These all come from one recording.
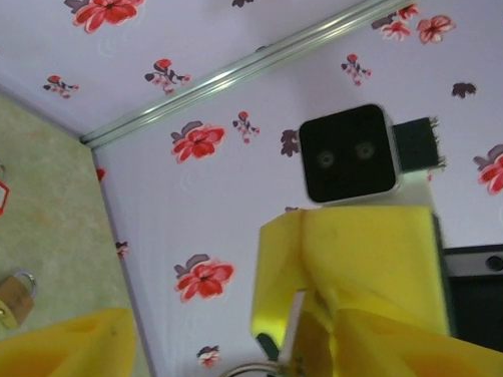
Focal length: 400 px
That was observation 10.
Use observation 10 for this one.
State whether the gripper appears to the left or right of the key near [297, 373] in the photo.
left

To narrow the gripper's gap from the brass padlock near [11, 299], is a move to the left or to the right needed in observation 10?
left

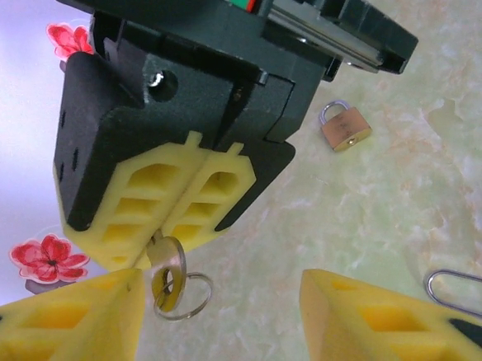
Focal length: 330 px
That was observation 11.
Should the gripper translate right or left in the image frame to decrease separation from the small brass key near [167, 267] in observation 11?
left

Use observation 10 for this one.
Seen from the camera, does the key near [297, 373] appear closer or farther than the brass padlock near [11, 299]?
closer

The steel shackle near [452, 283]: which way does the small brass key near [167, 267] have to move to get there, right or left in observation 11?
right

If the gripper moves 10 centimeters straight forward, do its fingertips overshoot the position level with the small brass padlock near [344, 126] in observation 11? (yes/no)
no

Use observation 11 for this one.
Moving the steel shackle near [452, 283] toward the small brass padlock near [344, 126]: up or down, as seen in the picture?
up

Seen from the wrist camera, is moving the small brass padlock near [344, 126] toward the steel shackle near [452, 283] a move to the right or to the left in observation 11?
right

